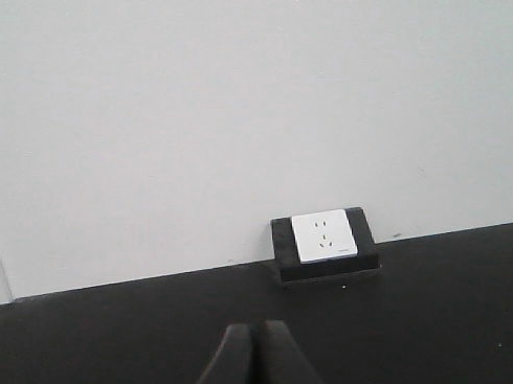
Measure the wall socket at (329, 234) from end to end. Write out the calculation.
Physical span ≈ 8.5 cm
Edge pixels: (295, 240), (351, 231)
Span in pixels = √((351 - 295)² + (240 - 231)²) = 57 px
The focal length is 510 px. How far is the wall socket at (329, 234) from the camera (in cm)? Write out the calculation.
Distance from the camera = focal length × physical span / span in pixels = 510 × 8.5 / 57 = 76.1 cm
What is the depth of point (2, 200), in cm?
75.1
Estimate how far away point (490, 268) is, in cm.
70.1
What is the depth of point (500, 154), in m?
0.80
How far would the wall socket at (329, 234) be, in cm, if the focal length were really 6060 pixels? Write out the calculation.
Distance from the camera = focal length × physical span / span in pixels = 6060 × 8.5 / 57 = 903.7 cm
